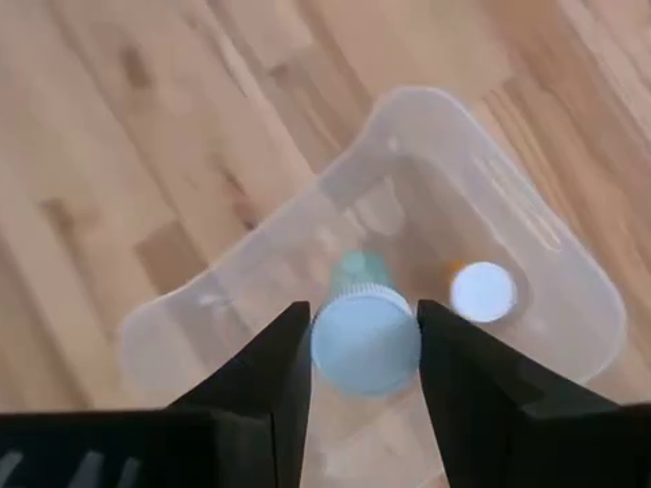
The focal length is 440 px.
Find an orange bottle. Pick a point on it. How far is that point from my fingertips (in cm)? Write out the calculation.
Where the fingertips would meet: pixel (370, 318), depth: about 10.9 cm
Orange bottle: pixel (480, 288), depth: about 18.9 cm
Forward = object depth - fingertip depth = 18.9 - 10.9 = 8.0 cm
Right of the fingertips: about 5.5 cm
Down from the fingertips: about 0.1 cm
Distance = sqrt(forward^2 + right^2 + down^2) = sqrt(8.0^2 + 5.5^2 + 0.1^2) = 9.7 cm
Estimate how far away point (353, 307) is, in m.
0.100
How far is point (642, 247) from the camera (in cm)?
23.5
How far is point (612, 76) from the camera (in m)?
0.238
